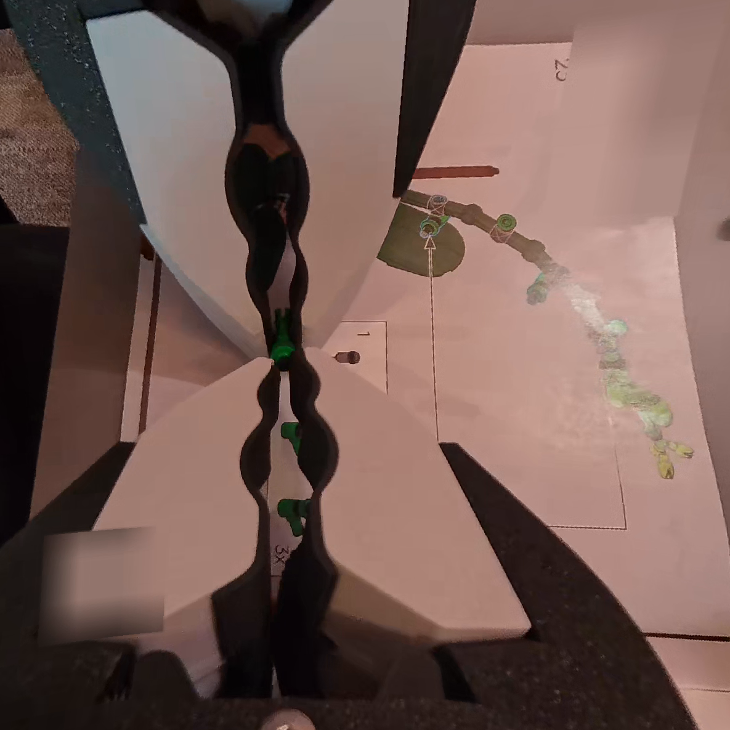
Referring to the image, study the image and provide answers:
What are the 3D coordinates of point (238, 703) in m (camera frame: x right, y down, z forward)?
(-0.014, 0.036, 0.049)

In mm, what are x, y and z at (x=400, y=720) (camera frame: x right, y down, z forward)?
(3, 37, 50)

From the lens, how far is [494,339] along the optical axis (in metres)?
0.167

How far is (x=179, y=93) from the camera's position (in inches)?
4.09

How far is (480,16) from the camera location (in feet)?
0.666

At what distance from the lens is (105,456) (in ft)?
0.276

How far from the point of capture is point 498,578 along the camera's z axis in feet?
0.234

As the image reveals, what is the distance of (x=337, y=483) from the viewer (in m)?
0.084

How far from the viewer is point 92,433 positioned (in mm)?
147

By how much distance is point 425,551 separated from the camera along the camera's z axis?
0.074 metres

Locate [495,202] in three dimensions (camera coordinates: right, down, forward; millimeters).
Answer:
(42, -54, 181)

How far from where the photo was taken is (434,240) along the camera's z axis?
6.89 inches

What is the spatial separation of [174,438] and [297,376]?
0.035 meters
